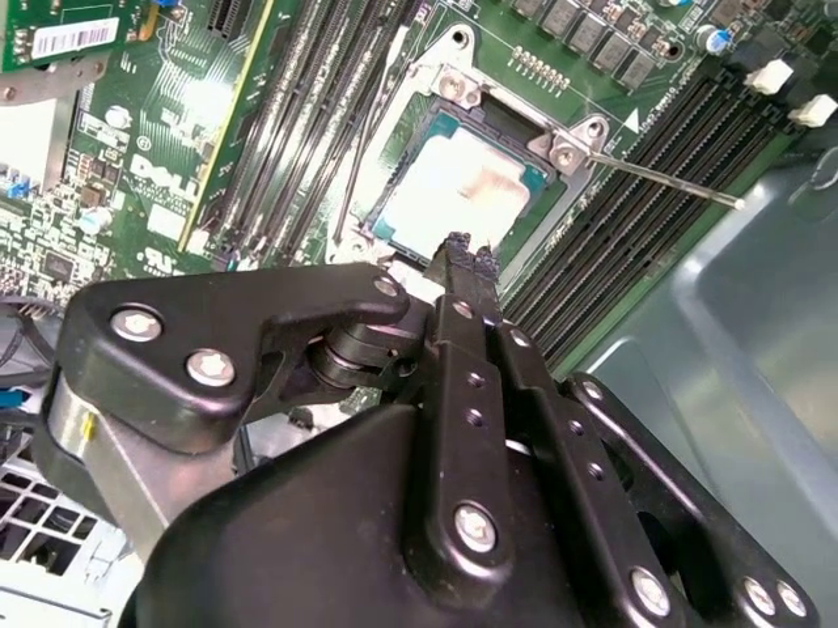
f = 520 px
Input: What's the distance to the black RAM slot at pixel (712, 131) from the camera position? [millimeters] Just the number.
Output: 177
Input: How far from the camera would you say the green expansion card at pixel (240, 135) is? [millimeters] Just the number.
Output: 172
